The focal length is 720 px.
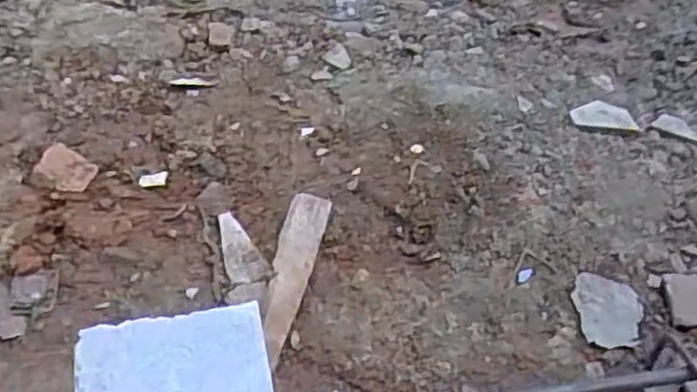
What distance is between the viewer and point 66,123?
0.72 metres

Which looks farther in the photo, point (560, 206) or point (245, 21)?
point (245, 21)

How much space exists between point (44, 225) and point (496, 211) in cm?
42.0

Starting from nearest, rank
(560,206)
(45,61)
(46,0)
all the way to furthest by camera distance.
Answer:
(560,206) → (45,61) → (46,0)

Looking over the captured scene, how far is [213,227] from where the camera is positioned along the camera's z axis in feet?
2.18

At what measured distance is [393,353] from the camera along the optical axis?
1.988 feet

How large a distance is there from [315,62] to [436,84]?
14.1 centimetres

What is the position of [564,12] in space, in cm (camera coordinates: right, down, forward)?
(27.6, -23.5, 91.5)

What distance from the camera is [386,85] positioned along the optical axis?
31.14 inches

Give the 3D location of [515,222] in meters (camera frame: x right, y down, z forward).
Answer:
(0.161, 0.025, 0.687)

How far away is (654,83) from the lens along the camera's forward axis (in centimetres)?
82.5

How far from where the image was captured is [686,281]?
2.179 feet

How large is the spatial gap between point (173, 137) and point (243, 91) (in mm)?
94

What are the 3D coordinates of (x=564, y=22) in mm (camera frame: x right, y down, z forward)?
(271, -218, 900)

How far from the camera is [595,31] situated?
88.8cm

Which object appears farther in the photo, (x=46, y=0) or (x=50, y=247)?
(x=46, y=0)

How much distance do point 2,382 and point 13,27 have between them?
1.443ft

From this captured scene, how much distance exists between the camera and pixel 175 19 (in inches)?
32.74

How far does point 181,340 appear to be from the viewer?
1.258 ft

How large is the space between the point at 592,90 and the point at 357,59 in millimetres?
271

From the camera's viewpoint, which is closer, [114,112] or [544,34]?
[114,112]

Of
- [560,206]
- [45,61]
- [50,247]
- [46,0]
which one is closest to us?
[50,247]

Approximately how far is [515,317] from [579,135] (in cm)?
23.2
